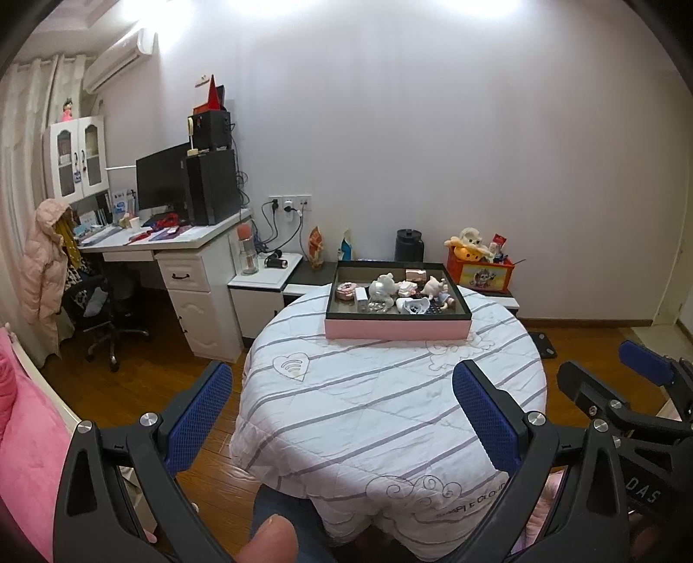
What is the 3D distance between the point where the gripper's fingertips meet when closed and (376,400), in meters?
0.285

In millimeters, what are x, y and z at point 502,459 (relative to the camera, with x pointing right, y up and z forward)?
(53, -57, 62)

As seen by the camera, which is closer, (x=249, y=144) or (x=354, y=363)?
(x=354, y=363)

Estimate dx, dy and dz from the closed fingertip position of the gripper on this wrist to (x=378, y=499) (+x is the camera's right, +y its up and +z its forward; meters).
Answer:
(0.048, -0.236, 0.123)

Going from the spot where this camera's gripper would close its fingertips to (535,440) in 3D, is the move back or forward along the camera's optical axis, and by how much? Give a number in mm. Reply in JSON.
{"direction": "back", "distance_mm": 78}

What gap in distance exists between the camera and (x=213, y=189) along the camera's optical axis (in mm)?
1144

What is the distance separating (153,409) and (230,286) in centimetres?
81.8

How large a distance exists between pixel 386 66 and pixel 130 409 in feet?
7.426

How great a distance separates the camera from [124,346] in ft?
4.628

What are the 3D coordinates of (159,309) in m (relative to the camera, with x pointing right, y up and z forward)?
(-1.486, -0.201, 1.828)

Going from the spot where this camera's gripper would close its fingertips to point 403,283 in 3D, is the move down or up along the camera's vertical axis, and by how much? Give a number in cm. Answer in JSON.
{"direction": "up", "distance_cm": 3.7}

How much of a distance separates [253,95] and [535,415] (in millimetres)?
1633

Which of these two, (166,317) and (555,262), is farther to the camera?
(166,317)

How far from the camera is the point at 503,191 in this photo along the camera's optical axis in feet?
3.934

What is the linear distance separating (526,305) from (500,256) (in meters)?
0.566

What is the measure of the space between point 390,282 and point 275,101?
1.220m

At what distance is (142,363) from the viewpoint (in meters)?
1.305

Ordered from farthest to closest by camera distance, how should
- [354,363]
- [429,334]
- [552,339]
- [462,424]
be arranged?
[552,339] → [429,334] → [354,363] → [462,424]

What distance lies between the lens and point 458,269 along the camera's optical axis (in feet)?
3.991

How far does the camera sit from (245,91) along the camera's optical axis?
113.8cm

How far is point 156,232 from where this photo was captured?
118.7cm

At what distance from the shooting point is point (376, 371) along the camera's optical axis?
428mm

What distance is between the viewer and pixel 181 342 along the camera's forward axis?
1.507m

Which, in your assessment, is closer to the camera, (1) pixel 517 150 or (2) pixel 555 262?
(1) pixel 517 150

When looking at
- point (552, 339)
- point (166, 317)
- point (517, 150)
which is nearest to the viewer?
point (517, 150)

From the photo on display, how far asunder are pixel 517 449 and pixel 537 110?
1.699 meters

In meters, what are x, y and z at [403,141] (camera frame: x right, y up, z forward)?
(0.319, 0.724, 1.188)
